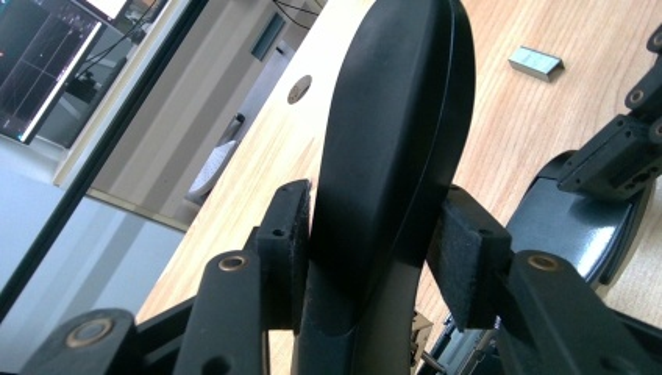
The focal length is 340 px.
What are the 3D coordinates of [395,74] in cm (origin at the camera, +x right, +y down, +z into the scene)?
(1.4, -2.6, 7.6)

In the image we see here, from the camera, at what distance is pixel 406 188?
7.9 cm

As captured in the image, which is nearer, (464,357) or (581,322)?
(581,322)

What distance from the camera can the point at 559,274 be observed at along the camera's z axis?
0.065 m

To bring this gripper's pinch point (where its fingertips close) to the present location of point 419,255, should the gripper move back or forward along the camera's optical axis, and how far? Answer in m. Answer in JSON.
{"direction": "back", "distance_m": 0.026}

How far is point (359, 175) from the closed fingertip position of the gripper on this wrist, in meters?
0.033

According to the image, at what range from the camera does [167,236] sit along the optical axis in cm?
137.2

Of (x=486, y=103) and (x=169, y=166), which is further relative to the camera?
(x=169, y=166)

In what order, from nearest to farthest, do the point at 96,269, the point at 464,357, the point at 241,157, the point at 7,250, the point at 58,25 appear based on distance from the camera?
the point at 464,357 < the point at 241,157 < the point at 7,250 < the point at 96,269 < the point at 58,25

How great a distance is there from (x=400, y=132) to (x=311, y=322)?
2.18 inches

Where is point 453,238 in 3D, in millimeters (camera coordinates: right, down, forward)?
(30, 12, 82)

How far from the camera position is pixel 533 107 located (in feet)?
0.736

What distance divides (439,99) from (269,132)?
428 millimetres

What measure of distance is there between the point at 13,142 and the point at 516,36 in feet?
5.813

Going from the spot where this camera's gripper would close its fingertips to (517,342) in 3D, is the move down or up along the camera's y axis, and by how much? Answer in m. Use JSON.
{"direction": "down", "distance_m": 0.022}

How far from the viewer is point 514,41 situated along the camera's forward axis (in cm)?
25.8

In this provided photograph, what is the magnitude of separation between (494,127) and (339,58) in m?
0.259

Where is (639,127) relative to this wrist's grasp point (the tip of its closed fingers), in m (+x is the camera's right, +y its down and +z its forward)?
(0.111, -0.031, 0.018)

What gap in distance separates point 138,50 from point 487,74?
4.364 feet

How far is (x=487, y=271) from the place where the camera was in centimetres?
7.4

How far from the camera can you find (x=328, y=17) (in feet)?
1.717

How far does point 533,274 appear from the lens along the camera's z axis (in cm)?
6.5

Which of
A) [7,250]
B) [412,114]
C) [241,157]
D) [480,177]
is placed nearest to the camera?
[412,114]

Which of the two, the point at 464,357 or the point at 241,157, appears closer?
the point at 464,357

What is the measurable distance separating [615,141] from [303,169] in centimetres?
28.4

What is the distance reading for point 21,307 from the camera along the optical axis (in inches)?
45.06

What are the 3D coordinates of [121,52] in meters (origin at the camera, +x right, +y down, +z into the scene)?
(-0.978, -0.625, 1.558)
